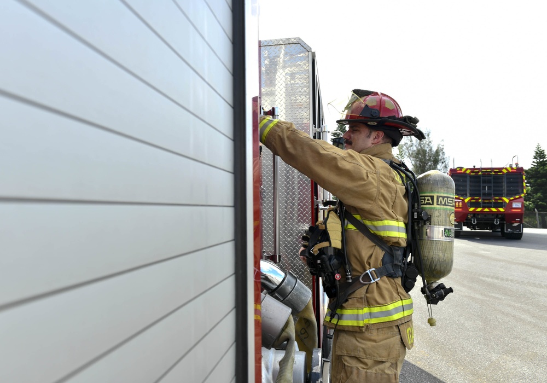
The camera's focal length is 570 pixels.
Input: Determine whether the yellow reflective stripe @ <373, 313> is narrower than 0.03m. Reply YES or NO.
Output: NO
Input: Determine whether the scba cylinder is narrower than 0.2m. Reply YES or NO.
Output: YES
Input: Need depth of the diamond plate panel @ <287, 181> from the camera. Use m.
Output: 3.05
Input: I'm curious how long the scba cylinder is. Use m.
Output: 0.47
